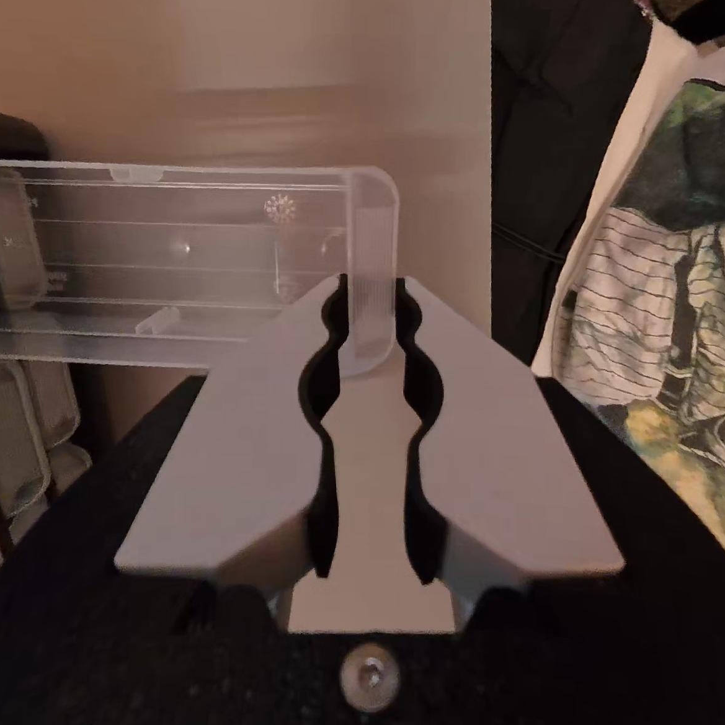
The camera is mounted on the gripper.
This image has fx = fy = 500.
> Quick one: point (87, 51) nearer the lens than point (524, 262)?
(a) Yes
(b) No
a
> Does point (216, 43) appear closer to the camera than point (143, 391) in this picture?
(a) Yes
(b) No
a
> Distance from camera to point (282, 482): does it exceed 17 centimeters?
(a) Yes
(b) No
b
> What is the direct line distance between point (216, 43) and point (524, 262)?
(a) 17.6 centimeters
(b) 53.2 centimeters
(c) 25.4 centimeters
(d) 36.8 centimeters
c
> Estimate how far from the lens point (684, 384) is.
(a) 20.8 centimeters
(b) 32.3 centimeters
b
